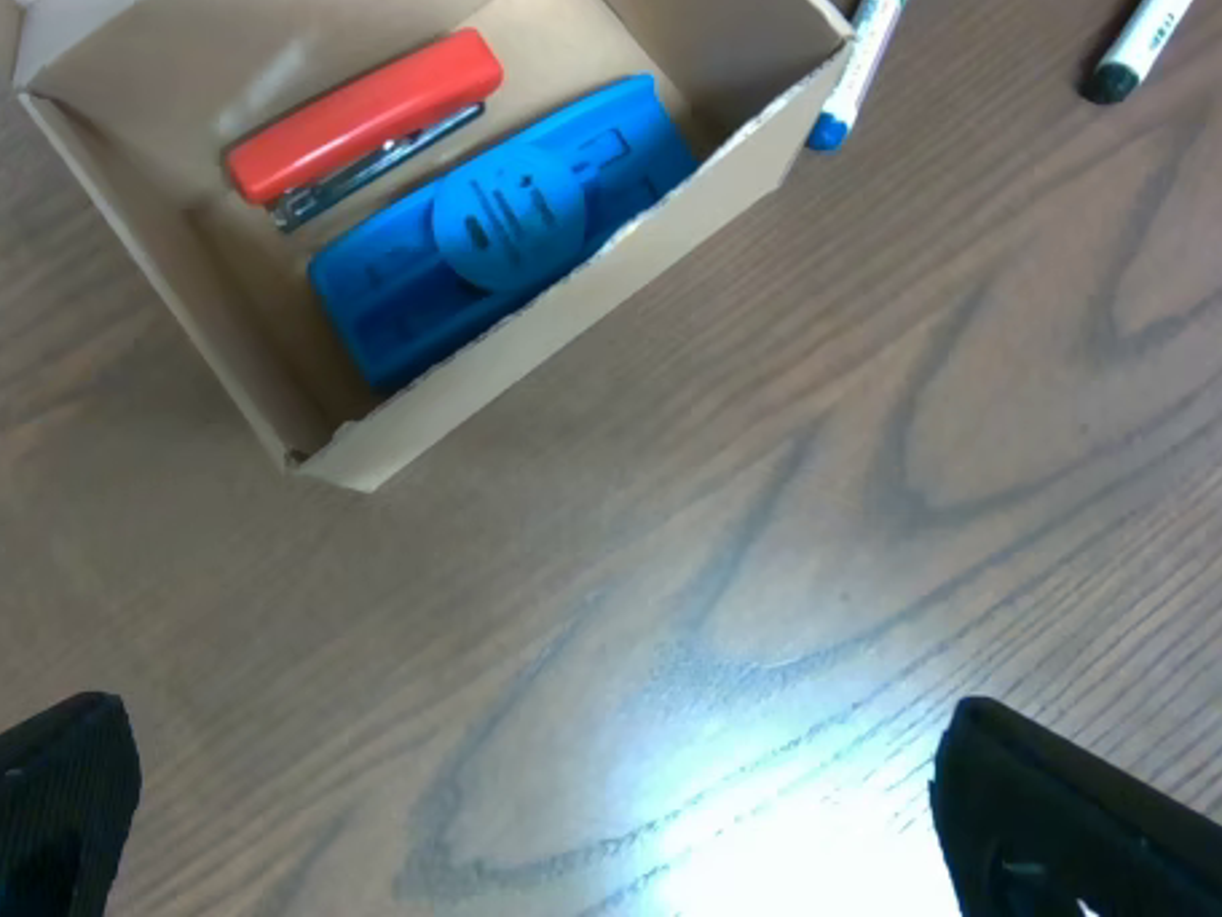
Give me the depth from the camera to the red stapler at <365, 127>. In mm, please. Roughly 302 mm from the viewpoint.
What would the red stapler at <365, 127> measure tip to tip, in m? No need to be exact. Best guess, 0.10 m.
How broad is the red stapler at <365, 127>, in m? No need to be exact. Just about 0.03 m.
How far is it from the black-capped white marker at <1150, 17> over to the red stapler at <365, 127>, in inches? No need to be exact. The distance is about 11 in.
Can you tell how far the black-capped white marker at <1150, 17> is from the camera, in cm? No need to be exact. Roughly 31 cm from the viewpoint.
